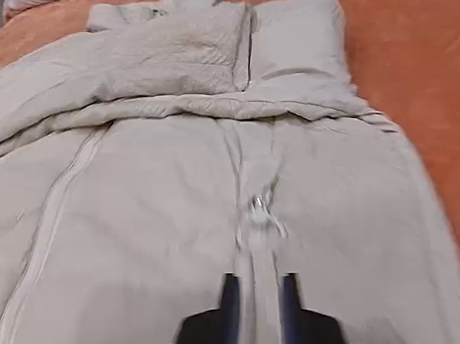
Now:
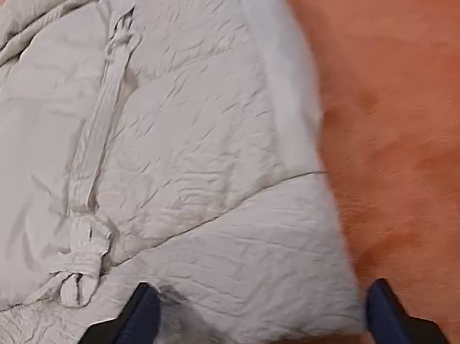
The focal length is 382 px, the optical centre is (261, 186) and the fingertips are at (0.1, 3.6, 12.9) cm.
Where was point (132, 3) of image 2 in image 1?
[274, 166]
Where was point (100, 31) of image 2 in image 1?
[229, 189]
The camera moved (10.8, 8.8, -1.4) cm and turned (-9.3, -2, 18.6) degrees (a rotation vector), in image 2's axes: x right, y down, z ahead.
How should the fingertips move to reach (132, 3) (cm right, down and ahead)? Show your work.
Match in image 1: (274, 166)
Lens distortion: too large to triangulate
Estimated depth ≈ 25.3 cm
Right of the camera ≈ -9.7 cm
Down from the camera ≈ -13.9 cm
Offset = (right, down, depth) - fingertips = (-9.7, -13.9, 25.3) - (0.1, 3.6, 12.9) = (-9.8, -17.5, 12.4) cm
Is that point where the fingertips would close? no
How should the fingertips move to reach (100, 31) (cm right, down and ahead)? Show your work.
Match in image 1: (229, 189)
Lens distortion: too large to triangulate
Estimated depth ≈ 24.0 cm
Right of the camera ≈ -11.5 cm
Down from the camera ≈ -11.2 cm
Offset = (right, down, depth) - fingertips = (-11.5, -11.2, 24.0) - (0.1, 3.6, 12.9) = (-11.6, -14.8, 11.1) cm
Is that point where the fingertips would close? no
